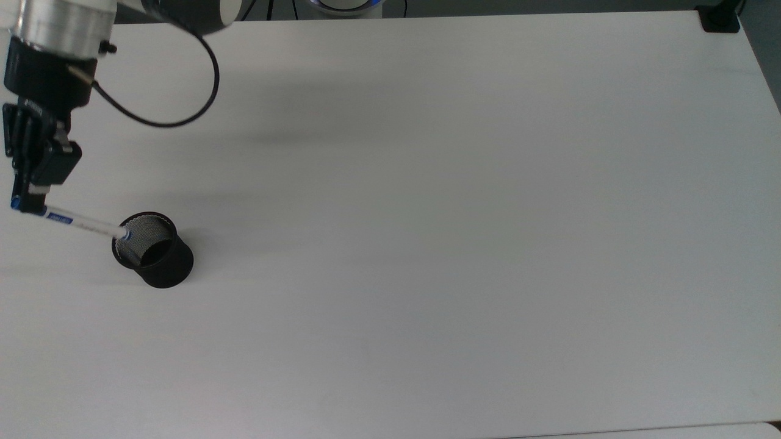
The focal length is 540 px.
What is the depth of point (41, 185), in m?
0.561
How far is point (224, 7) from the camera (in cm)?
57.7
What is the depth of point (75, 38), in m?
0.504
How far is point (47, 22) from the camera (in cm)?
48.9
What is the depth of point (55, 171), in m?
0.539
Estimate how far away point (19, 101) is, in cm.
56.1
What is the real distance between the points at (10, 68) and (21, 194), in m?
0.130
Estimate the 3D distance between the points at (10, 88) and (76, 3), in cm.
10.5
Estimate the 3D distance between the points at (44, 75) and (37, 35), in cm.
3.7
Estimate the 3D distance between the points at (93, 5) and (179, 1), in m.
0.085
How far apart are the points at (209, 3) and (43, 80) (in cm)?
17.5
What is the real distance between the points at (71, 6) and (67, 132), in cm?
12.1
